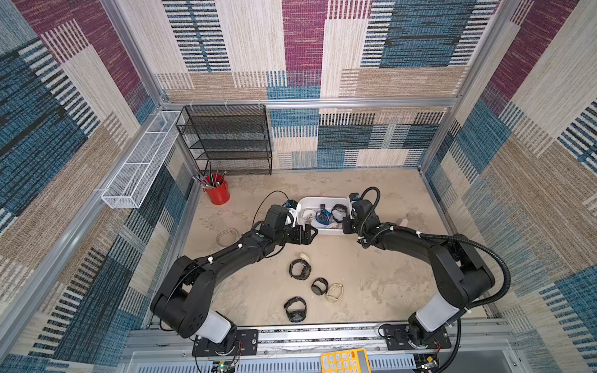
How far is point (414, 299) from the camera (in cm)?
83.5
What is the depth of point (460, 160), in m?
0.98
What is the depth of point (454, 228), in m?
1.04
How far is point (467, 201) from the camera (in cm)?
94.5
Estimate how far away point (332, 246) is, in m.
0.95
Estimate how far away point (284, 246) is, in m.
0.77
